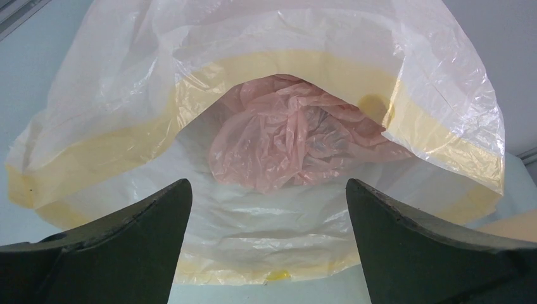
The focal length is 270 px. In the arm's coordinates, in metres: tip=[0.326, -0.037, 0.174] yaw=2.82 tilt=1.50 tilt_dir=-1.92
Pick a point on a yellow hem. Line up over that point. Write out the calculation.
Yellow hem: at (304, 69)
Spot straight below the gripper: (204, 252)
Offset right in the picture ≈ 0.014 m
Offset up in the picture ≈ 0.073 m
Picture right, in the arm's axes = (cos(yaw), sin(yaw)) = (cos(2.82), sin(2.82)) = (-0.949, 0.316)
Picture up, in the arm's axes = (-sin(yaw), cos(yaw)) = (-0.316, -0.949)
Move = offset right · picture right + offset up · picture up = 0.014 · (-0.949, 0.316) + 0.073 · (-0.316, -0.949) = (-0.036, -0.065) m
Target = tip + move = (0.326, -0.037) + (-0.036, -0.065) = (0.290, -0.102) m
Distance to move = √((-0.036)² + (-0.065)²) = 0.074 m
Lined up before the move (within 0.02 m)? 0.074 ≥ 0.02, so no
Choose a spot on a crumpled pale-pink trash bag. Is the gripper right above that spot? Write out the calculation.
Crumpled pale-pink trash bag: at (297, 140)
Spot straight below the gripper: (204, 252)
Offset right in the picture ≈ 0.083 m
Offset up in the picture ≈ 0.126 m
Picture right, in the arm's axes = (cos(yaw), sin(yaw)) = (cos(2.82), sin(2.82)) = (-0.949, 0.316)
Picture up, in the arm's axes = (-sin(yaw), cos(yaw)) = (-0.316, -0.949)
Move = offset right · picture right + offset up · picture up = 0.083 · (-0.949, 0.316) + 0.126 · (-0.316, -0.949) = (-0.119, -0.093) m
Target = tip + move = (0.326, -0.037) + (-0.119, -0.093) = (0.207, -0.130) m
Distance to move = √((-0.119)² + (-0.093)²) = 0.151 m
Lined up (within 0.02 m)? 0.151 ≥ 0.02, so no
